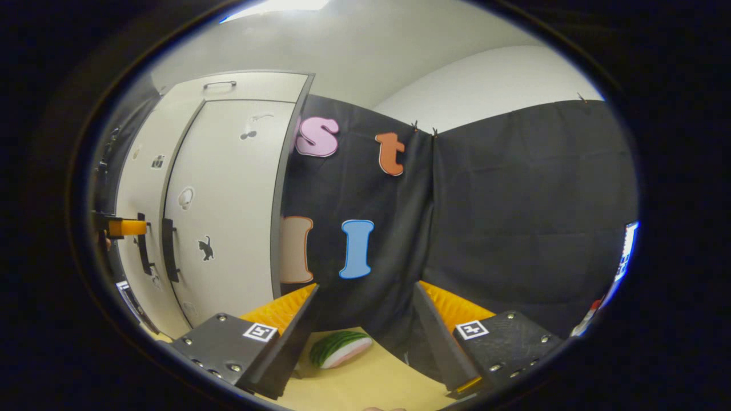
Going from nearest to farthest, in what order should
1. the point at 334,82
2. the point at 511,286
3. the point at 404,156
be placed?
1. the point at 511,286
2. the point at 404,156
3. the point at 334,82

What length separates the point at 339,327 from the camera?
80.9 cm

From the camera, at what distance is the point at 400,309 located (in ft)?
3.063

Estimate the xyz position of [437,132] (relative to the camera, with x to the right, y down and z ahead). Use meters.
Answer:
(0.480, -0.588, 1.060)

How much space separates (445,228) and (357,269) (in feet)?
1.654

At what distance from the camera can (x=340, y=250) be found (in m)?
0.778

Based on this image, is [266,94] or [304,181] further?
[304,181]

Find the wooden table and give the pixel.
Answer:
[365,383]

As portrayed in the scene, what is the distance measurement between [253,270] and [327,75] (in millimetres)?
2146

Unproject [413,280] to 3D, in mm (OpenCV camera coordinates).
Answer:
(264, 450, 932)

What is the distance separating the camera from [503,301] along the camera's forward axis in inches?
21.03

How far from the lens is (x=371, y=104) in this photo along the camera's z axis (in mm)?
2086

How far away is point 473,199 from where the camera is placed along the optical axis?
77.2 cm

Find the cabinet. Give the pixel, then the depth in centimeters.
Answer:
(228, 189), 27.3 centimeters

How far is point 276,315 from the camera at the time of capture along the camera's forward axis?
0.088 meters

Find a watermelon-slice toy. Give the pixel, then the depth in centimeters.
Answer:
[341, 347], 56.2 centimeters

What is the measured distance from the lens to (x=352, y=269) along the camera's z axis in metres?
0.809

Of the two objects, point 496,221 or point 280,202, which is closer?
point 280,202

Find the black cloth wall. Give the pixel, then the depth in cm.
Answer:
(485, 228), 70.0 cm

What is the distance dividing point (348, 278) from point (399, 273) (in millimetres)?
280

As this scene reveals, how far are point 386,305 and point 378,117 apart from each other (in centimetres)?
117.7
